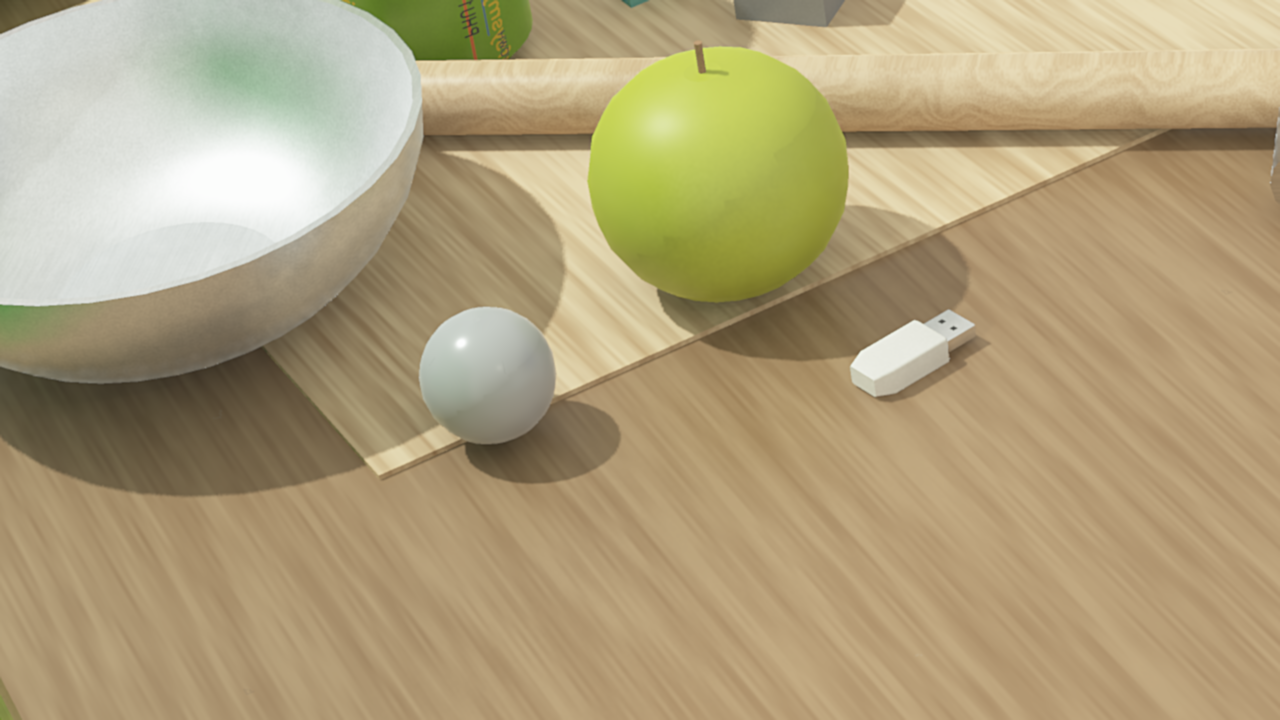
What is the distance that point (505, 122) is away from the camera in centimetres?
118.3

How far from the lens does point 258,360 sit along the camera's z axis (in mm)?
1113

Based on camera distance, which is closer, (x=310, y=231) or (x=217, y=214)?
(x=310, y=231)

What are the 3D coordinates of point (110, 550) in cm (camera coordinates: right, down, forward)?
(-15.5, 5.6, 104.4)

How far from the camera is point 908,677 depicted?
3.107 feet

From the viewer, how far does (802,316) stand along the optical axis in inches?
42.89

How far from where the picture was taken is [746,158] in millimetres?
1051

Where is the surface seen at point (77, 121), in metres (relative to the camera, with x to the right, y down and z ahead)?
(-0.188, -0.080, 1.188)

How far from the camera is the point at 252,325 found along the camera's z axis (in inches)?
41.80

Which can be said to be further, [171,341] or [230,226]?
[230,226]

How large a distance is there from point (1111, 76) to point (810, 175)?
0.410 feet

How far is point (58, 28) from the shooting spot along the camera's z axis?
1181 mm

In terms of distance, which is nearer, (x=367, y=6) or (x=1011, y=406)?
(x=1011, y=406)

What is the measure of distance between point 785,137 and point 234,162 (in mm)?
219

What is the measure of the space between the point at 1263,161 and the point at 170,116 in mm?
361

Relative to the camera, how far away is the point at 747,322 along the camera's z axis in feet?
3.580

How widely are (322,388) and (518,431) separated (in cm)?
8.0
